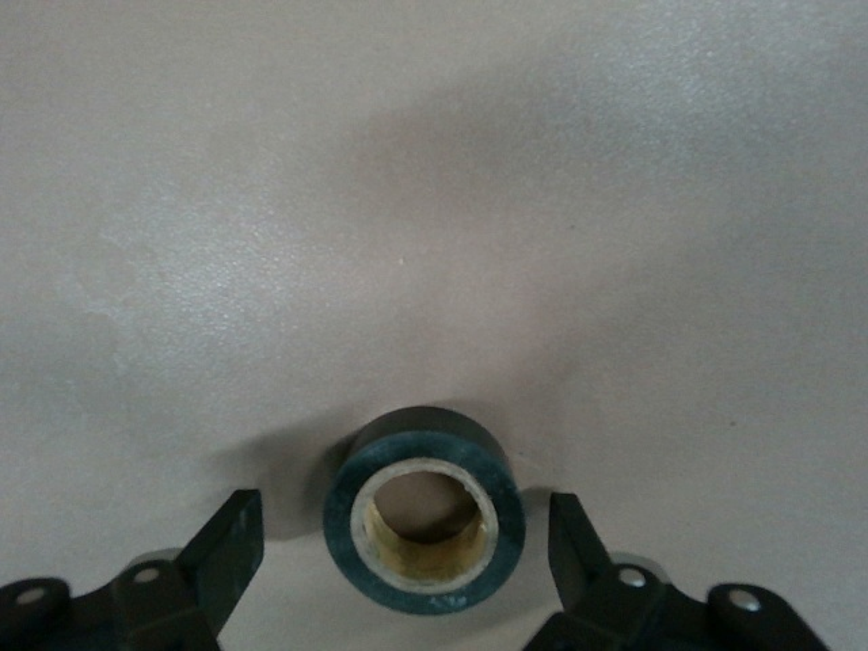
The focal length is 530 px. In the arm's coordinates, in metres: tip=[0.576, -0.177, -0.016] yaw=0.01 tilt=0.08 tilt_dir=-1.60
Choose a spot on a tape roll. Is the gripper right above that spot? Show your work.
Tape roll: at (448, 575)
Going straight down, the gripper lands at: (405, 530)
Offset right in the image: about 0.013 m
Offset up in the image: about 0.003 m
Image right, in the arm's axes = (cos(yaw), sin(yaw)) = (cos(0.01), sin(0.01)) = (1.000, 0.010)
Image up, in the arm's axes = (-sin(yaw), cos(yaw)) = (-0.010, 1.000)
Move = offset right * image right + offset up * image up = 0.013 * (1.000, 0.010) + 0.003 * (-0.010, 1.000) = (0.013, 0.003) m
Target = tip + move = (0.576, -0.177) + (0.013, 0.003) = (0.589, -0.174) m
Length of the move = sqrt(0.013^2 + 0.003^2) = 0.013 m
Lined up (within 0.02 m)? 0.013 < 0.02, so yes
